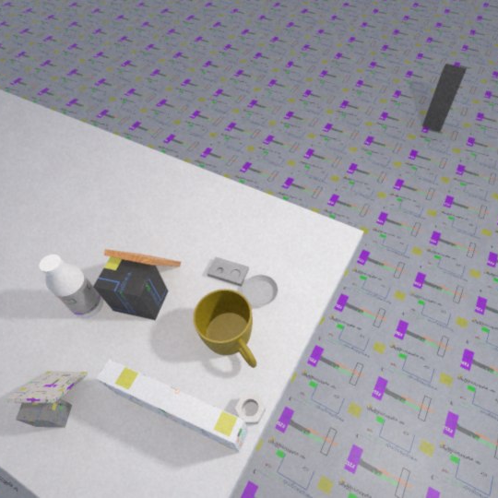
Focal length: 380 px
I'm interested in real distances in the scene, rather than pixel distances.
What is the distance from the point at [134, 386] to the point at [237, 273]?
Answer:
approximately 10 inches
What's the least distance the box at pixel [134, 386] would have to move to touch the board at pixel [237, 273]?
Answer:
approximately 8 inches
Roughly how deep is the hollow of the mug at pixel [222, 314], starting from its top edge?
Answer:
approximately 3 inches
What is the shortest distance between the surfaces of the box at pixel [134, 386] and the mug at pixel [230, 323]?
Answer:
approximately 3 inches
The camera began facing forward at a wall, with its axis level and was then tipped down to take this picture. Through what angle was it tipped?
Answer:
approximately 55 deg
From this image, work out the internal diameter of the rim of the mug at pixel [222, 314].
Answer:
approximately 3 inches
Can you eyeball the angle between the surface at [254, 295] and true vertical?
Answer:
approximately 89 deg
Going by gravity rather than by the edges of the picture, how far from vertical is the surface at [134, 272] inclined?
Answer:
approximately 90 deg
